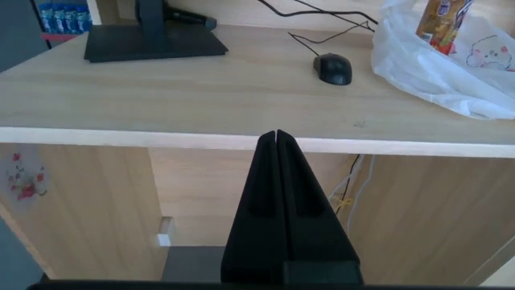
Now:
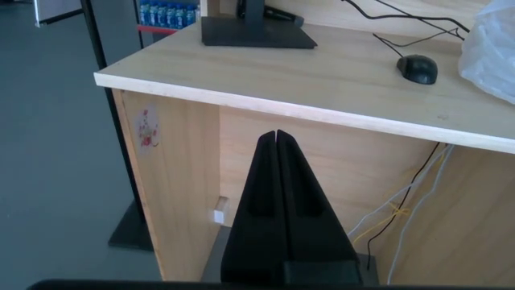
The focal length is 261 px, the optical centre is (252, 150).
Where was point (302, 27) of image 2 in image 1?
[213, 31]
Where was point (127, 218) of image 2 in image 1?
hidden
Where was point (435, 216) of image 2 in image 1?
[375, 202]
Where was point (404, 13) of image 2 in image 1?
[315, 8]
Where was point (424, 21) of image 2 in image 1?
[336, 16]
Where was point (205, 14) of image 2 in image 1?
[98, 21]
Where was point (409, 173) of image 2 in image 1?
[347, 163]
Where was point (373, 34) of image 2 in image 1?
[288, 32]
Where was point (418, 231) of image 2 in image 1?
[362, 218]
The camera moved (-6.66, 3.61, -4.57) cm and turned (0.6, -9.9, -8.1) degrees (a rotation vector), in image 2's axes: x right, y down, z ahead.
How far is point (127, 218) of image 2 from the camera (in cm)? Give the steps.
Same point in image 1: hidden, so can't triangulate
Depth by eye ≈ 119.7 cm
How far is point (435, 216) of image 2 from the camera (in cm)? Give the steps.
Same point in image 1: (375, 202)
Lens distortion: small
Corrected for the turn = (375, 202) rotated by (-0.6, 9.9, 8.1) degrees = (426, 232)
Parallax in y = 232 - 216 = 16 px
Pixels from centre = 232 - 150 = 82 px
Depth = (focal length · move down - pixels from centre · move ahead) / parallax = (261 · 3.61 - 82 · (-4.57)) / 16 = (942.21 - (-374.74)) / 16 = 1316.95 / 16 = 82.3 cm
